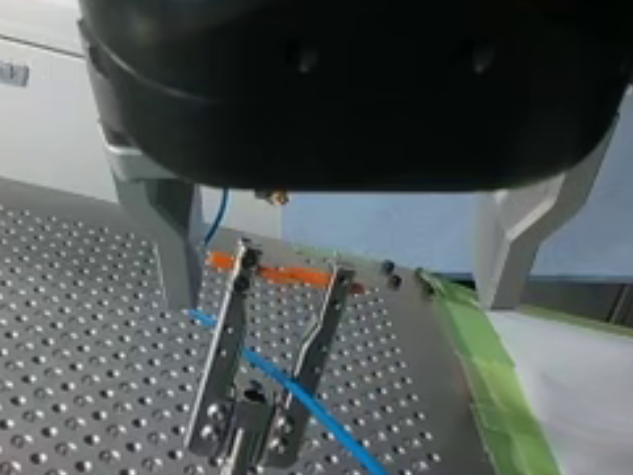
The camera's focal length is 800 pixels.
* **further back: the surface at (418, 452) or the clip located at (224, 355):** surface at (418, 452)
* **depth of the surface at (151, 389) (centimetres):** 42.4
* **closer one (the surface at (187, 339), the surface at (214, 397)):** surface at (214, 397)
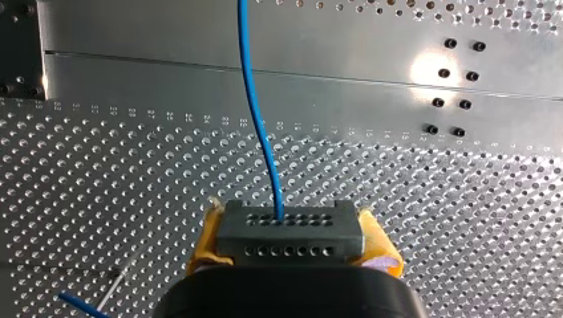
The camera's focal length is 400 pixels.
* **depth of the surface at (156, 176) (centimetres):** 45.6
